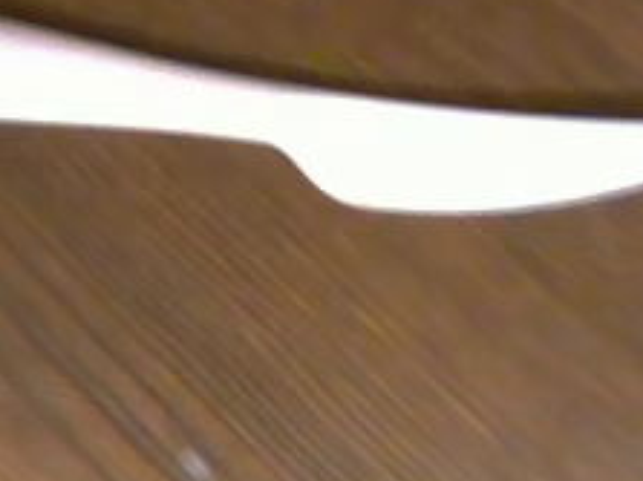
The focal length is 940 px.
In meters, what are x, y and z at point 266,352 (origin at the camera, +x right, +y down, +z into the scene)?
(-0.013, 0.025, 0.209)

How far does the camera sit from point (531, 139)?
0.215 m

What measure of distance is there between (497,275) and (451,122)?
3.5 centimetres

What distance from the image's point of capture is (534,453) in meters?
0.218

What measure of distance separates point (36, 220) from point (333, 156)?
0.217 ft

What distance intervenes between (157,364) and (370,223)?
0.184 feet

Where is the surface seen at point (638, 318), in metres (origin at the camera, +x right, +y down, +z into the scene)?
(0.068, 0.018, 0.220)

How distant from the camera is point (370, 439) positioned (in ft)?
0.698

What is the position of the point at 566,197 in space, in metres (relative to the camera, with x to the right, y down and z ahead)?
(0.051, -0.009, 0.216)

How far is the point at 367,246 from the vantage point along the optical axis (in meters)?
0.212

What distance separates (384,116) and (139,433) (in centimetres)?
8.8

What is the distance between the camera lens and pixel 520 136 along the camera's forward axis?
21.4 centimetres

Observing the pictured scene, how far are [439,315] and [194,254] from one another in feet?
0.182

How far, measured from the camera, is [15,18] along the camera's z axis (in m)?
0.201

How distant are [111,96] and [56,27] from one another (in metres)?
0.019

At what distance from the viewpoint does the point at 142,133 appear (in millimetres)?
205

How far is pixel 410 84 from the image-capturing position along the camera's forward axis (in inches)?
8.38

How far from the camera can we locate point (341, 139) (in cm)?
20.9
